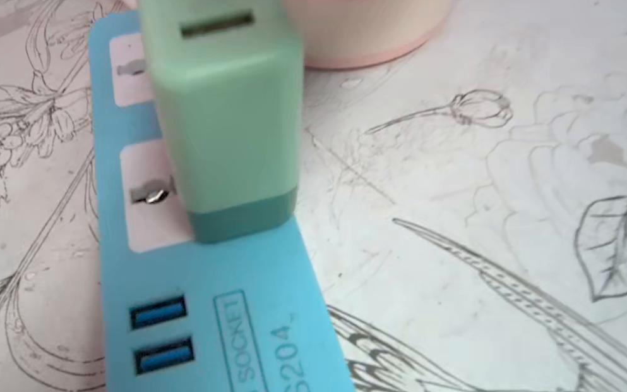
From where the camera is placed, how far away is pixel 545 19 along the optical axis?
20.6 cm

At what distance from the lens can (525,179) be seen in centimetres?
15.5

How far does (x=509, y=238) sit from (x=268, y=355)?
91mm

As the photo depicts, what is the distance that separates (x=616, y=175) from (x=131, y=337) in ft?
0.524

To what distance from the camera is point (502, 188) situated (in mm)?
152

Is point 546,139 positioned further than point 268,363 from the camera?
Yes

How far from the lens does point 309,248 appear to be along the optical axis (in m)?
0.133

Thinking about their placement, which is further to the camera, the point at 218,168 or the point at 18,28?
the point at 18,28

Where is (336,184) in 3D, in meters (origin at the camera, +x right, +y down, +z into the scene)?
(0.006, -0.003, 0.147)

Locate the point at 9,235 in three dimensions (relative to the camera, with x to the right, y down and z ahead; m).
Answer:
(-0.100, 0.012, 0.126)

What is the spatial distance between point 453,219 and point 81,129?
0.136 meters

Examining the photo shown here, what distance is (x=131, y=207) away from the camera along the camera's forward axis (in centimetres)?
10.0

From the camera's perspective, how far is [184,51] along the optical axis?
73 millimetres

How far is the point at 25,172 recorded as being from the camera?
14.0cm

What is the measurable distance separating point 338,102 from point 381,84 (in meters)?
0.020

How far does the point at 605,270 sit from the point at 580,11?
123 mm

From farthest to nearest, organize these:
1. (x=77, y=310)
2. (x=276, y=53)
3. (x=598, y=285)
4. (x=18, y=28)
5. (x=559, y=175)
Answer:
(x=18, y=28) → (x=559, y=175) → (x=598, y=285) → (x=77, y=310) → (x=276, y=53)

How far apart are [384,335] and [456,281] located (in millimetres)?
28

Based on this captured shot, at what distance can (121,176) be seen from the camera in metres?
0.105

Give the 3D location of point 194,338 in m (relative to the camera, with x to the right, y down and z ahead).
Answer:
(-0.025, 0.028, 0.084)

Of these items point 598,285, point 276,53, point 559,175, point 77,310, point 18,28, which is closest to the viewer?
point 276,53

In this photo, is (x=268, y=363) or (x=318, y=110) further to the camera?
(x=318, y=110)

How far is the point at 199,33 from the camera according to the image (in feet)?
0.257
